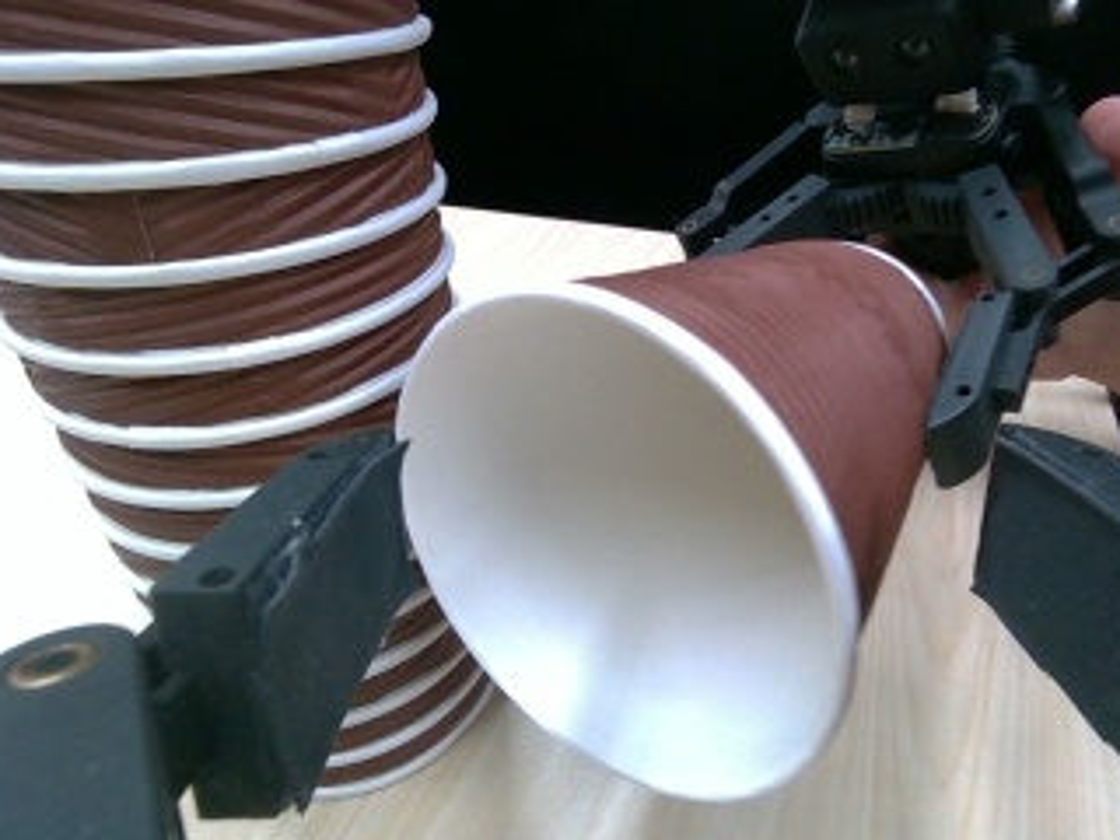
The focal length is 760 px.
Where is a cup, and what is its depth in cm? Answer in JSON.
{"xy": [617, 582], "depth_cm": 13.6}
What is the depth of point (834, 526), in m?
0.093
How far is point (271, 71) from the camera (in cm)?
11.4
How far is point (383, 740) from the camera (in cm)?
19.1
